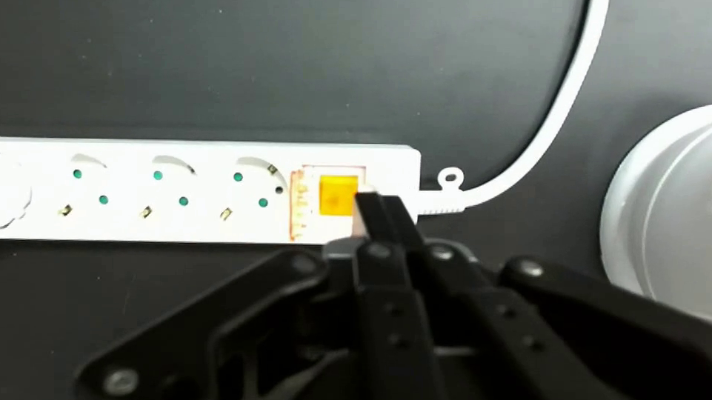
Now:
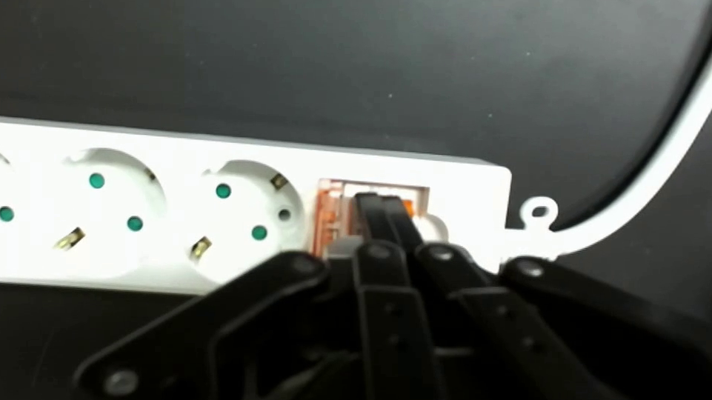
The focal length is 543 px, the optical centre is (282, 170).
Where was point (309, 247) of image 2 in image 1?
[289, 209]
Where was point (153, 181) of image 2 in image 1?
[193, 173]
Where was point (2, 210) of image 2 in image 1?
[101, 197]
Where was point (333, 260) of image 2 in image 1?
on the gripper
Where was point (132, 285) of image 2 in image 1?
[184, 239]
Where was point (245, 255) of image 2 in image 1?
[255, 219]
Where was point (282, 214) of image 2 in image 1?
[277, 190]
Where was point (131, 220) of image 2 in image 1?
[181, 199]
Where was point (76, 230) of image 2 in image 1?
[147, 208]
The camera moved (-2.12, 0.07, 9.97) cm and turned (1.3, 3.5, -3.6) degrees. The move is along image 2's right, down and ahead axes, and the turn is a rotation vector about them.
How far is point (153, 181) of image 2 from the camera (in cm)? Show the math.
Same point in image 1: (193, 173)
Lens distortion: small
With the camera's turn undone = (193, 173) rotated by (-1.3, -3.5, 3.6) degrees = (158, 179)
Parallax in x = 158 - 153 = 5 px, too small to triangulate
Depth by eye ≈ 17.8 cm
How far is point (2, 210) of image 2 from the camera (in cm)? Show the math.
Same point in image 1: (101, 197)
Lens distortion: small
With the camera's turn undone = (101, 197) rotated by (-1.3, -3.5, 3.6) degrees = (61, 197)
Parallax in x = 61 - 2 = 59 px
Pixels from centre = 61 - 282 = -221 px
Depth = (focal length · move right - pixels from centre · move ahead) / parallax = (543 · (-2.12) - (-221) · 9.97) / 59 = (-1151.16 - (-2203.37)) / 59 = 1052.21 / 59 = 17.8 cm
